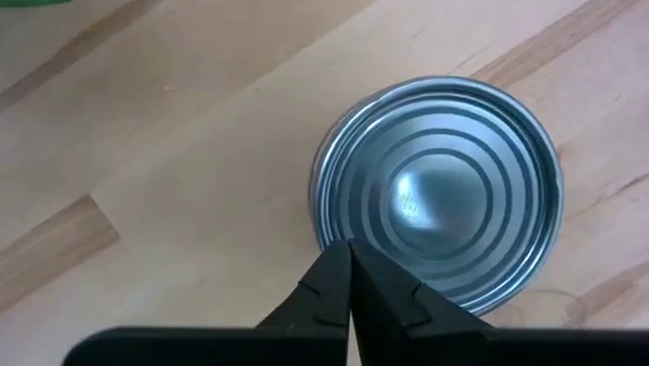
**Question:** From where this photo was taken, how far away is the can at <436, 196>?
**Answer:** about 12.9cm

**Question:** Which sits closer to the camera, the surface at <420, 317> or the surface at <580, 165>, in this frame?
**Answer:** the surface at <420, 317>

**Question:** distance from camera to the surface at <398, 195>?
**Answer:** about 12.8cm

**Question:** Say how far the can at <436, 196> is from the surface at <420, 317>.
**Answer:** about 7.5cm

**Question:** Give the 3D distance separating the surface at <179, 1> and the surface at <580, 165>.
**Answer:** about 17.6cm

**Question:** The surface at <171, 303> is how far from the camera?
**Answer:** about 15.1cm

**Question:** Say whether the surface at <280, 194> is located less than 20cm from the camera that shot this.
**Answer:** yes

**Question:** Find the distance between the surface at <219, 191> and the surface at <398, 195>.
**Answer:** about 7.1cm

